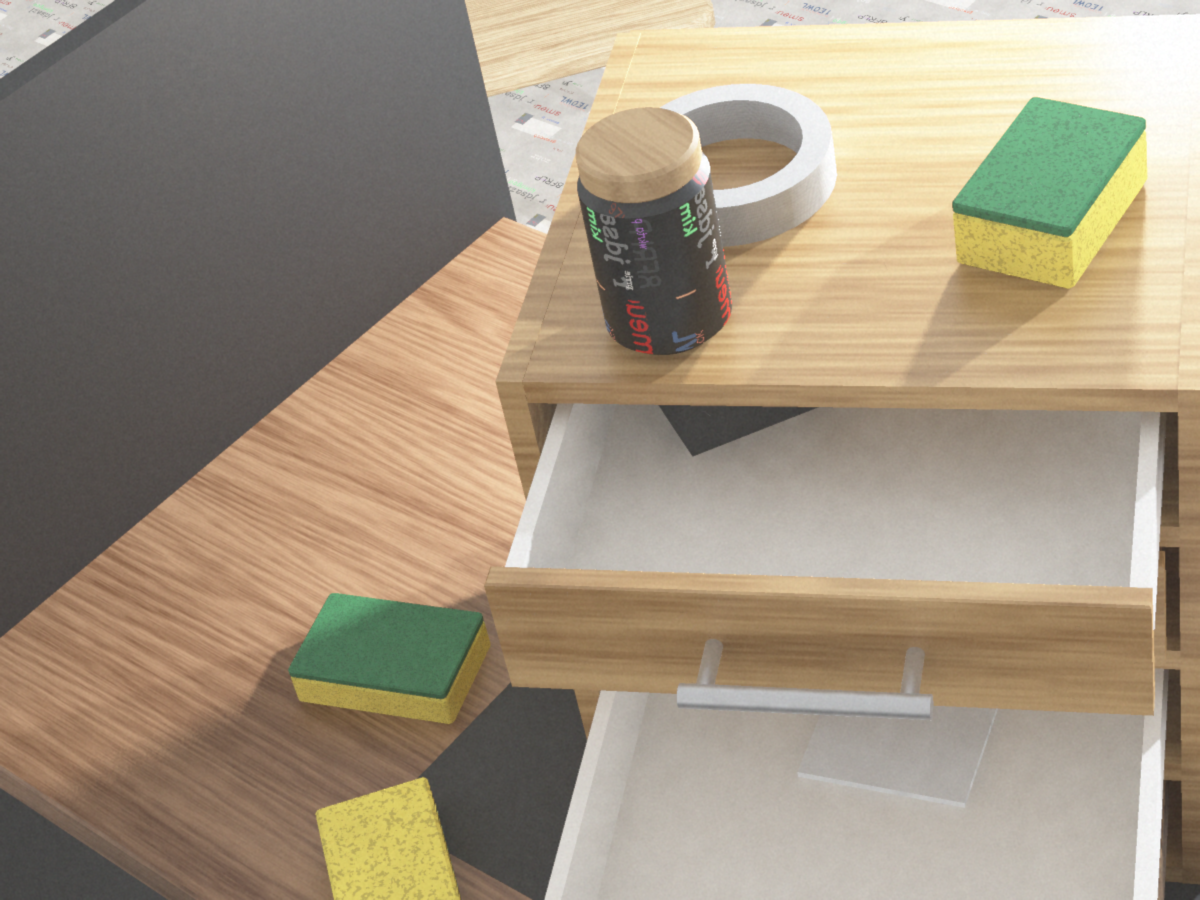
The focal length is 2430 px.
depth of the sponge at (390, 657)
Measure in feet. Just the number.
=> 4.8
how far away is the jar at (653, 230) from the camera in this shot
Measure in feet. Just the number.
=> 3.5
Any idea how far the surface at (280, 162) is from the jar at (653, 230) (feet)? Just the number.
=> 2.0
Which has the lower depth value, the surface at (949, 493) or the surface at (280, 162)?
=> surface at (949, 493)
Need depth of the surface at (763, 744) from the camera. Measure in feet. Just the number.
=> 4.2
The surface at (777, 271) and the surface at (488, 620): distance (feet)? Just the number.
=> 1.4
